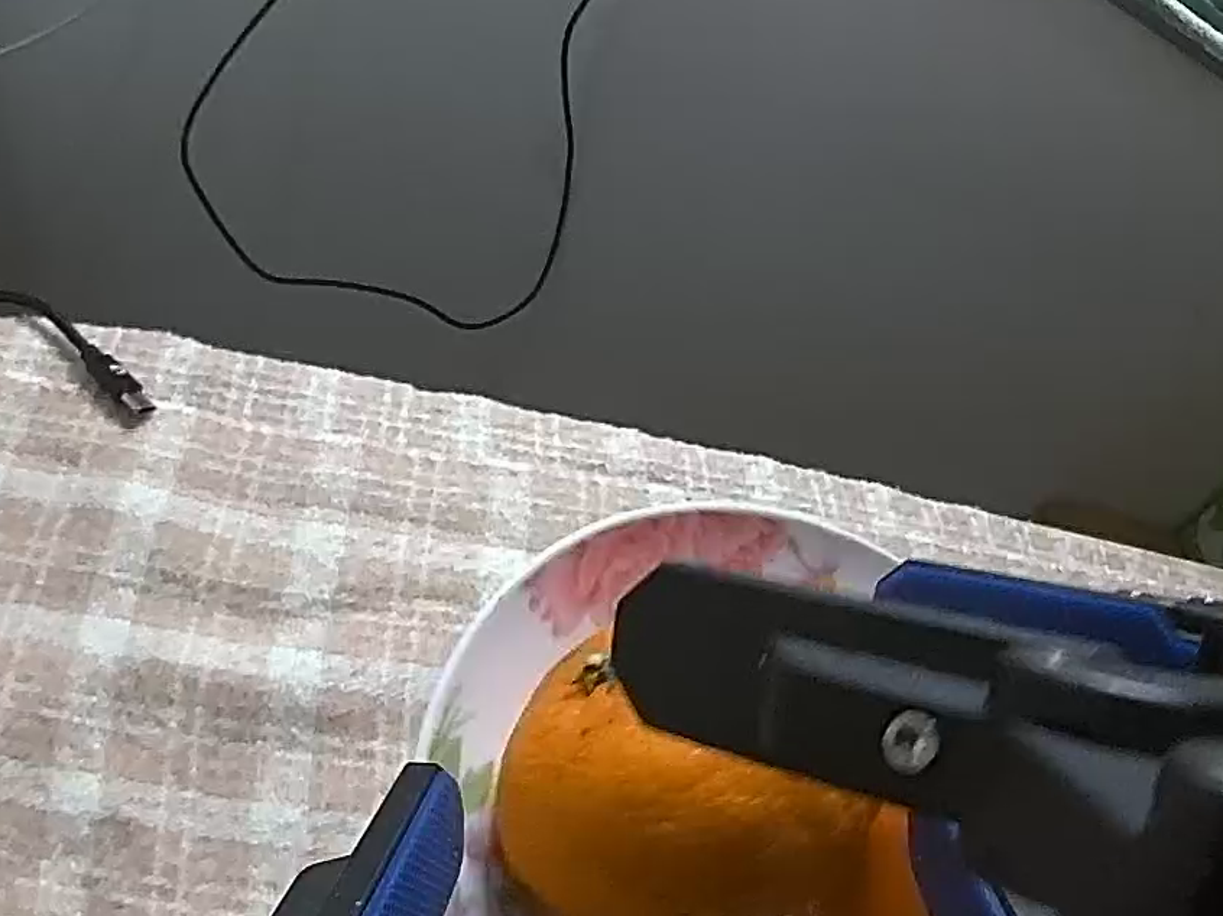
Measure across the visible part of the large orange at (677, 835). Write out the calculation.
Physical size: about 6.2 cm
Edges: (512, 734), (797, 909)
Apparent size = sqrt((797 - 512)^2 + (909 - 734)^2) = 334 px
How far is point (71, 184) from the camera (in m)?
0.401
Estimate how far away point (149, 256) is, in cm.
46.0
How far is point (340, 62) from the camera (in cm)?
38.8
